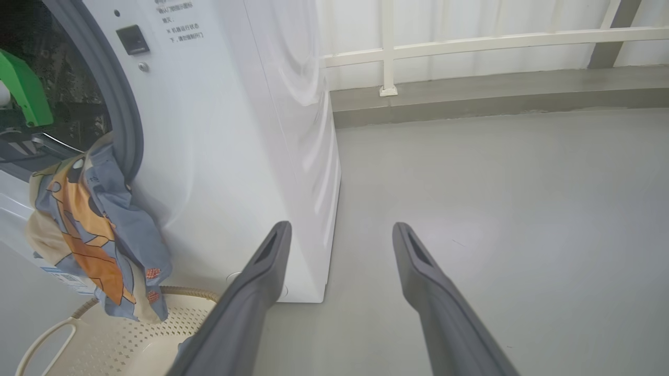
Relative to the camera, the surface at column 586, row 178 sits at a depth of 64 centimeters.
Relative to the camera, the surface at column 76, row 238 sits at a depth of 33 centimeters.
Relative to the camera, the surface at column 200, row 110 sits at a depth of 24 centimeters.
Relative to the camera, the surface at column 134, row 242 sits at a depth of 33 centimeters.
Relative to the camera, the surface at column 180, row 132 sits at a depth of 27 centimeters.
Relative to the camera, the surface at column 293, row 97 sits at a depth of 35 centimeters.
